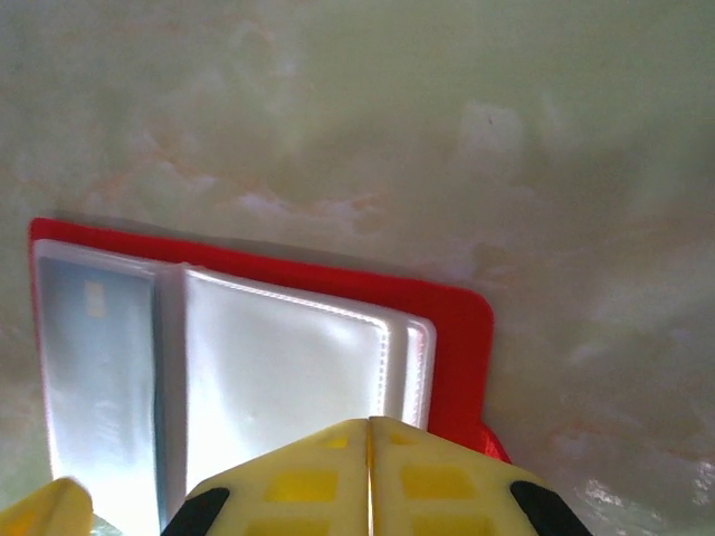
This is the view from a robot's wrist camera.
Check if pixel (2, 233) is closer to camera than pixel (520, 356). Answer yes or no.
no
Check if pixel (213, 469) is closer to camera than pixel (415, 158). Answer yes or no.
no
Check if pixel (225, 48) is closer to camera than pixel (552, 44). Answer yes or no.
no
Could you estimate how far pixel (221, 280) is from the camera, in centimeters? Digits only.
11.5
